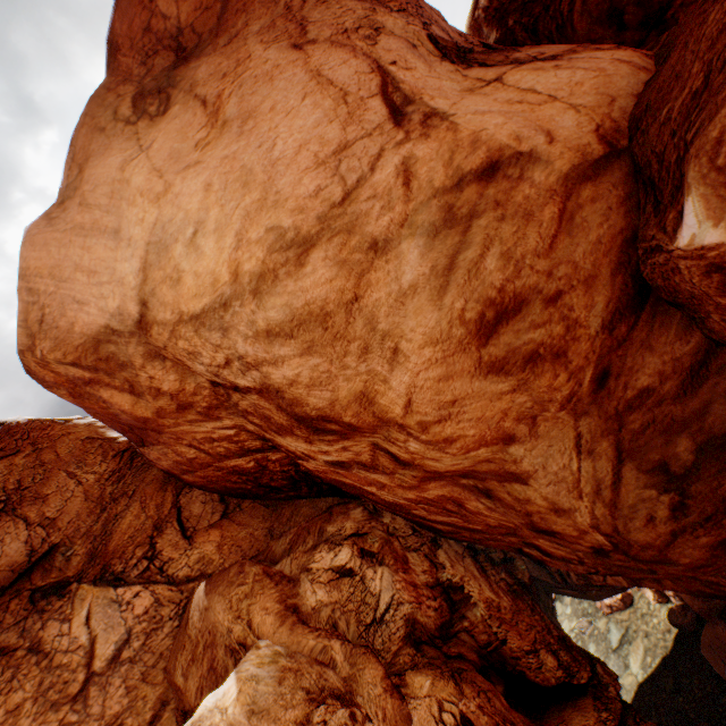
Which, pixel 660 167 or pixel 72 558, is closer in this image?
pixel 660 167

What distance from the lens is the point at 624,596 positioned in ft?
91.1

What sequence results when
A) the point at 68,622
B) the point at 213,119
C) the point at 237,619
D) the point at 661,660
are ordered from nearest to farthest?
the point at 213,119, the point at 237,619, the point at 68,622, the point at 661,660

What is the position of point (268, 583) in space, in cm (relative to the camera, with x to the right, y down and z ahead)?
(-294, 686, 1128)

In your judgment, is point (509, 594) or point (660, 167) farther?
point (509, 594)

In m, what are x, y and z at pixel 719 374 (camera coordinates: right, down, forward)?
(6.84, 0.23, 6.96)

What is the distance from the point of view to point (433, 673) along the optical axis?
9266 millimetres

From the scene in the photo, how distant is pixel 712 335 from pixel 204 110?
38.2 feet

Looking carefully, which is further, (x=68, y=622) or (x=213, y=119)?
(x=68, y=622)

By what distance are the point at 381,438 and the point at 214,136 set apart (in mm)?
7800

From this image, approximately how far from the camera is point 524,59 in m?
9.01

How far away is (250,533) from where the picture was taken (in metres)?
16.0

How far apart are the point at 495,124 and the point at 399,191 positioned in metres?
2.32

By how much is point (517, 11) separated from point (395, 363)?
67.2 ft

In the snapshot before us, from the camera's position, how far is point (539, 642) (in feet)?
36.8

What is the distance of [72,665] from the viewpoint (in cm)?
1114

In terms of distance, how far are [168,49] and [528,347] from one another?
12.5 metres

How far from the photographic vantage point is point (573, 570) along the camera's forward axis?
11.6m

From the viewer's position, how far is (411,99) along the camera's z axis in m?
8.00

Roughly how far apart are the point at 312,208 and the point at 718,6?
22.1ft

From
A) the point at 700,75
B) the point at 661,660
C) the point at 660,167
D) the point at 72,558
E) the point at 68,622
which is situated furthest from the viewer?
the point at 661,660

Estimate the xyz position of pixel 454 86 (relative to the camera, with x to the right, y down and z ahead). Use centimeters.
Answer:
(211, -638, 839)

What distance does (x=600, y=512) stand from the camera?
7855 mm
